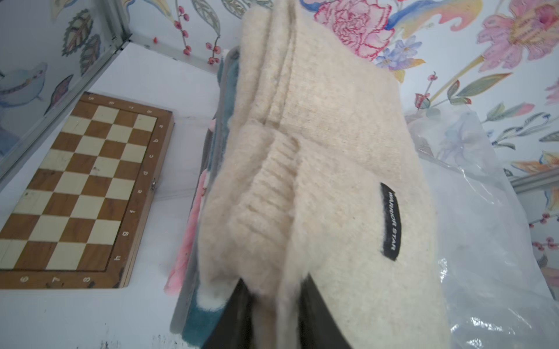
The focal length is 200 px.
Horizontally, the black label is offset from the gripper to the right.
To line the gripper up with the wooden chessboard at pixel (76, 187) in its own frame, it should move 246 mm to the left and 38 mm down.
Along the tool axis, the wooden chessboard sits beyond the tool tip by 143 mm.
